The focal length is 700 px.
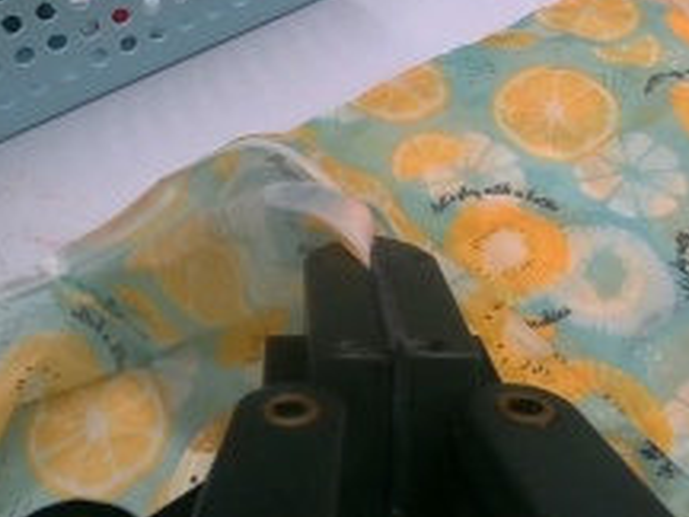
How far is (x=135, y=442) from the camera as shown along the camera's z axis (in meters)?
0.22

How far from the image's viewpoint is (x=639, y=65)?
0.31 metres

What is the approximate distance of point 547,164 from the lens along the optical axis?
0.29 m

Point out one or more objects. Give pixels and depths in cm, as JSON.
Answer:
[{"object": "orange-slice-print fabric bag", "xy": [614, 196], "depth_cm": 27.8}]

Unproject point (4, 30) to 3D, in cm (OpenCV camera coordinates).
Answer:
(-13.5, -9.0, 26.5)

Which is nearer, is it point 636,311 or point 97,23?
point 636,311

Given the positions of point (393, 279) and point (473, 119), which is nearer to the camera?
point (393, 279)

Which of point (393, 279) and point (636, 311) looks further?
point (636, 311)

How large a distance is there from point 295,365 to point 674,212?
22.3 cm

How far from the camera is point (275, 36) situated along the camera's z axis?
0.35m

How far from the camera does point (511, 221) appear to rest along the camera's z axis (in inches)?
10.75

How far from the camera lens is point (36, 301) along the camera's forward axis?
0.22 m

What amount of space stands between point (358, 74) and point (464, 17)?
0.231 ft

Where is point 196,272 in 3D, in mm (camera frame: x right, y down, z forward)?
(-44, 4, 202)

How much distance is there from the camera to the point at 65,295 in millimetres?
218

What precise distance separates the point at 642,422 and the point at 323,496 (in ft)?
0.63

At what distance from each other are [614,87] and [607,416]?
0.15m

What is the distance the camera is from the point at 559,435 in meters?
0.07
